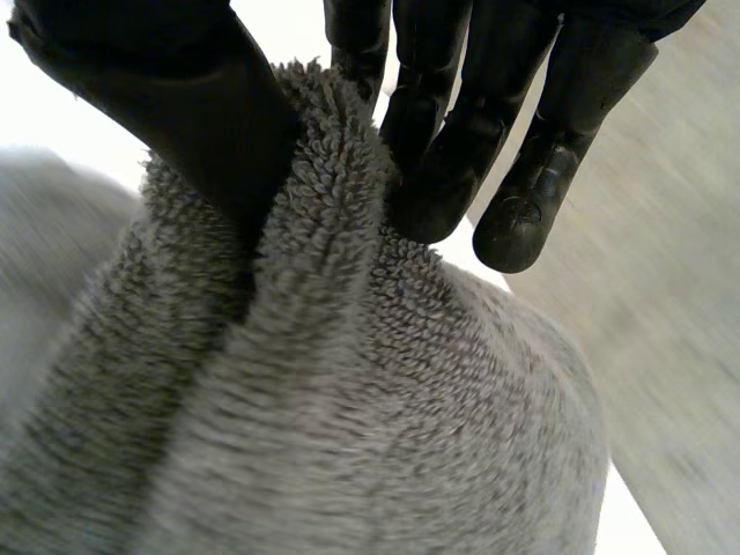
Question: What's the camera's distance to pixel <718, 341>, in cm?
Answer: 52.8 centimeters.

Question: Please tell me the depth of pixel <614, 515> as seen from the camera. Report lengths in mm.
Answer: 485 millimeters.

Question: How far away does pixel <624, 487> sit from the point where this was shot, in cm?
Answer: 54.7 centimeters.

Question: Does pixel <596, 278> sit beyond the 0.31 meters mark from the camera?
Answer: Yes.

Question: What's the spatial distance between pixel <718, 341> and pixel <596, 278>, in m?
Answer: 0.156 meters.

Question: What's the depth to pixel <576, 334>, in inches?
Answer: 24.8 inches.

